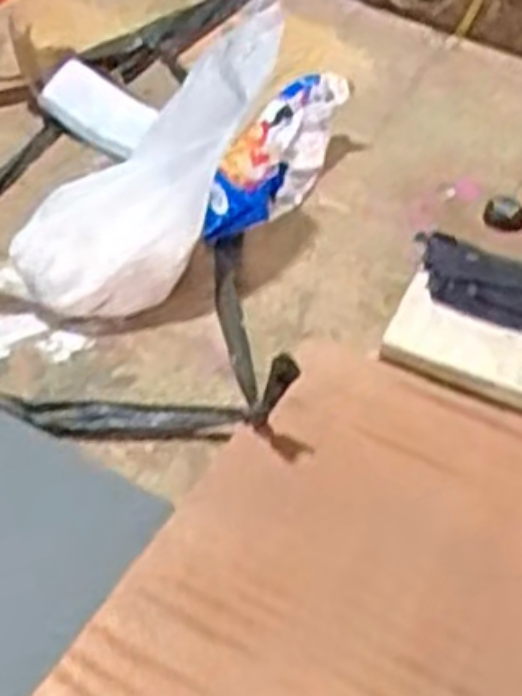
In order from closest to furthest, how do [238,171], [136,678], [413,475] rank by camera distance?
[136,678], [413,475], [238,171]

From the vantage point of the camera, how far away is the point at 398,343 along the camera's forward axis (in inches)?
28.89

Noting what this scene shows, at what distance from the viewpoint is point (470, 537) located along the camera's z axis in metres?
0.622

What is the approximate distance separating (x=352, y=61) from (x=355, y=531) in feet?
1.738

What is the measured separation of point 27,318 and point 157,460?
15.1 centimetres

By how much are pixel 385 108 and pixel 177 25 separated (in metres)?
0.209

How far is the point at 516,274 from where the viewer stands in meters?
0.735

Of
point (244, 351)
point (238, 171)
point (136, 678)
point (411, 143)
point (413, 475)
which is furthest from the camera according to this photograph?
point (411, 143)

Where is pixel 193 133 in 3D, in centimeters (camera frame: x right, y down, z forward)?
(-4.5, -14.3, 74.1)

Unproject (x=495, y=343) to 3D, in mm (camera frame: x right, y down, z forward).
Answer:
(154, -2, 718)

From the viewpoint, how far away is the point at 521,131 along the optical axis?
3.125ft

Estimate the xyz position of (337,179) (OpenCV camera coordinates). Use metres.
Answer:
(0.061, -0.133, 0.878)

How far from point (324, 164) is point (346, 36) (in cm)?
20.6

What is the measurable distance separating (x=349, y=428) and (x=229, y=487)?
8.9cm

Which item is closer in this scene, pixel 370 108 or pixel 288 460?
pixel 288 460

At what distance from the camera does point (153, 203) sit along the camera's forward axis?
28.54 inches

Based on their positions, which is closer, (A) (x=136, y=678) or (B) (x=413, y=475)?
(A) (x=136, y=678)

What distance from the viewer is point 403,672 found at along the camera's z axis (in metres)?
0.555

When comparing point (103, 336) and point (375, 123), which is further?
point (375, 123)

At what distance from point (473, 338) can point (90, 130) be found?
38.6 cm

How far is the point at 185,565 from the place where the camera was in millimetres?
590

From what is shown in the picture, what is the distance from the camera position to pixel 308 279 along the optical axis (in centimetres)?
78.9

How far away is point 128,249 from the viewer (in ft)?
2.361
